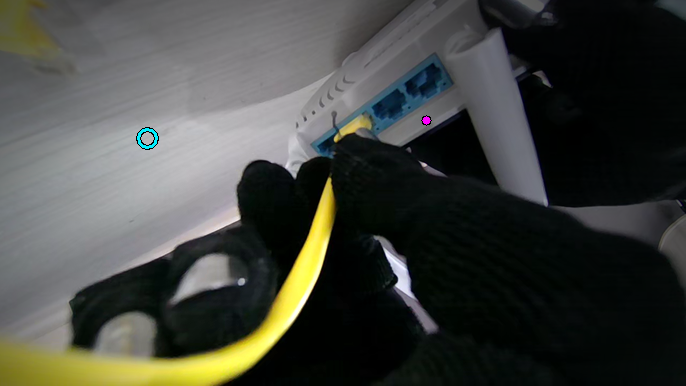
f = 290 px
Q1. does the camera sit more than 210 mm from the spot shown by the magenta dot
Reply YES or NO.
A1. NO

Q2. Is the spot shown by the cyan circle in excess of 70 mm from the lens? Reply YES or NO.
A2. YES

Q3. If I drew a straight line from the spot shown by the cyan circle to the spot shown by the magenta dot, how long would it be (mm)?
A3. about 148 mm

